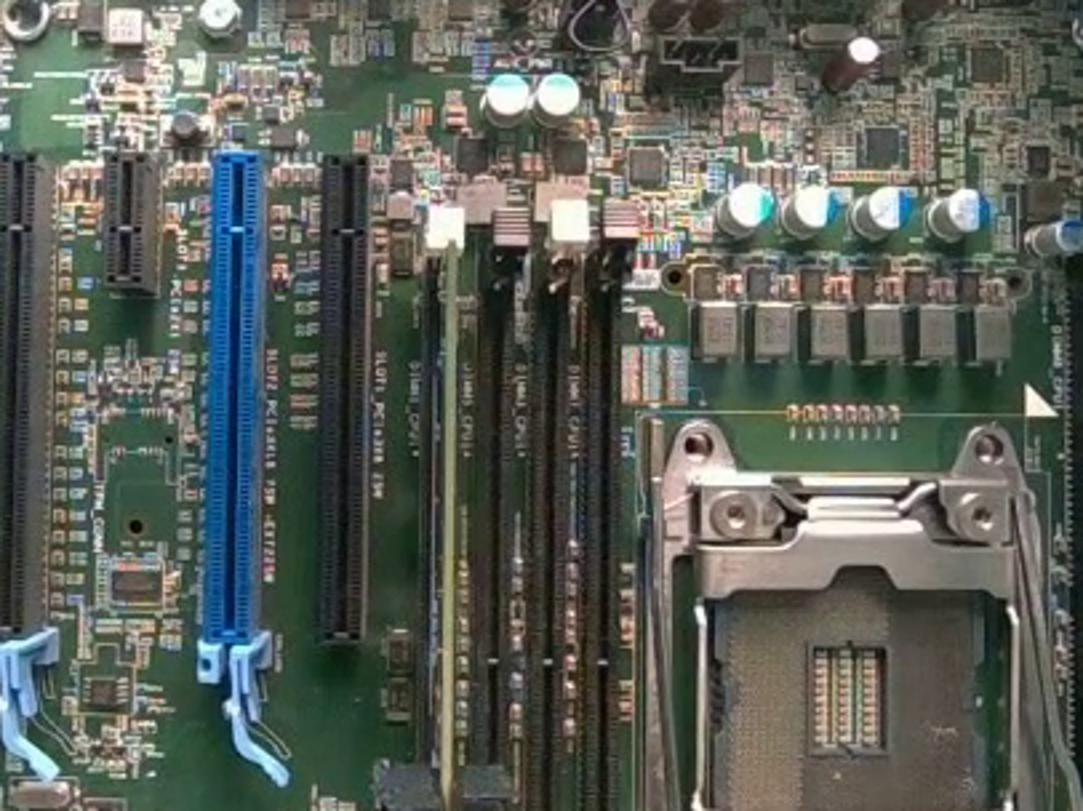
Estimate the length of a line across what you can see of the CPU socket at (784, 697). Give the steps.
Actual size ≈ 7.4 cm
Edges: (646, 697), (1036, 697)
Size in pixels = 1036 - 646 = 390 px
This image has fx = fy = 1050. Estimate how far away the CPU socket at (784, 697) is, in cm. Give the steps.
Depth = focal length · actual size / size in pixels = 1050 · 7.4 / 390 = 19.9 cm
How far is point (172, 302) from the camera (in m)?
0.20
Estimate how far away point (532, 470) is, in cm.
20.1
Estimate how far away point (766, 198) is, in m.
0.20
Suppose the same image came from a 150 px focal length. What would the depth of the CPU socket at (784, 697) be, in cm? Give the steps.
Depth = focal length · actual size / size in pixels = 150 · 7.4 / 390 = 2.8 cm
